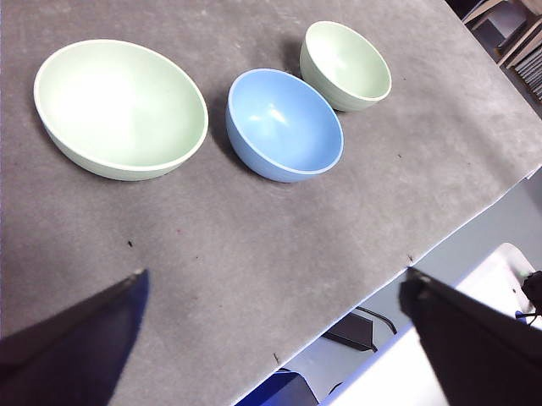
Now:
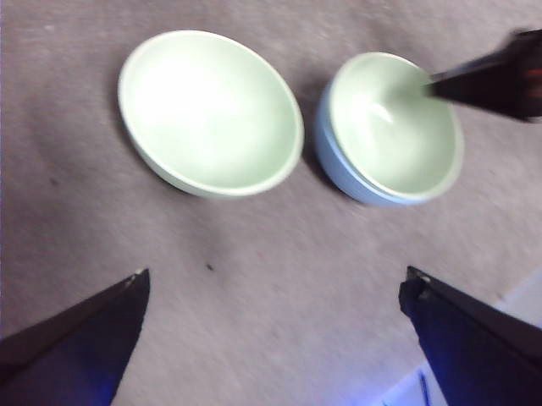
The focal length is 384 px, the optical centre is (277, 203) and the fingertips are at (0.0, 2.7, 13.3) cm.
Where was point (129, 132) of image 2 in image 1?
[47, 128]
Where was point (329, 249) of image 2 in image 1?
[246, 223]
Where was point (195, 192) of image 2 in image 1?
[115, 175]
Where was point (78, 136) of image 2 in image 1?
[2, 137]
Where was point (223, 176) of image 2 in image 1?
[141, 158]
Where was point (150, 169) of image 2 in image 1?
[69, 160]
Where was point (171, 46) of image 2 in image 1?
[83, 52]
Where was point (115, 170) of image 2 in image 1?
[36, 164]
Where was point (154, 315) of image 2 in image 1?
[76, 287]
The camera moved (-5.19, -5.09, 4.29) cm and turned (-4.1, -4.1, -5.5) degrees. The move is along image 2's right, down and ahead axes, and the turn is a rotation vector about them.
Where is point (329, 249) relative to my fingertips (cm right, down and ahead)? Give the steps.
In image 1: (246, 223)
Lens distortion: small
Corrected for the turn = (246, 223) rotated by (4.1, 4.1, 5.5) degrees = (273, 194)
Shift in x = 273 - 329 = -56 px
Pixels from centre = 273 - 277 = -4 px
Depth = (focal length · move right - pixels from centre · move ahead) / shift = (384 · (-5.19) - (-4) · 4.29) / (-56) = (-1992.96 - (-17.16)) / (-56) = -1975.8 / (-56) = 35.3 cm
Right of the camera = (x - centre x) · depth / focal length = (329 - 277) · 35.3 / 384 = 4.8 cm
Down from the camera = (y - centre y) · depth / focal length = (249 - 203) · 35.3 / 384 = 4.2 cm
From the fingertips = (right, down, depth) - fingertips = (4.8, 4.2, 35.3) - (0.0, 2.7, 13.3) = (4.8, 1.5, 22.0) cm
Between the fingers? no
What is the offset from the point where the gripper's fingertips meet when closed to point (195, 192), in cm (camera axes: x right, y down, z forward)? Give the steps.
In image 1: (115, 175)
Lens distortion: small
Corrected for the turn = (115, 175) rotated by (4.1, 4.1, 5.5) degrees = (150, 134)
Shift in y = 134 - 192 = -58 px
Pixels from centre = 134 - 203 = -69 px
Depth = (focal length · move down - pixels from centre · move ahead) / shift = (384 · (-5.09) - (-69) · 4.29) / (-58) = (-1954.56 - (-296.01)) / (-58) = -1658.55 / (-58) = 28.6 cm
Right of the camera = (x - centre x) · depth / focal length = (195 - 277) · 28.6 / 384 = -6.1 cm
Down from the camera = (y - centre y) · depth / focal length = (192 - 203) · 28.6 / 384 = -0.8 cm
From the fingertips = (right, down, depth) - fingertips = (-6.1, -0.8, 28.6) - (0.0, 2.7, 13.3) = (-6.1, -3.5, 15.3) cm
Between the fingers? no
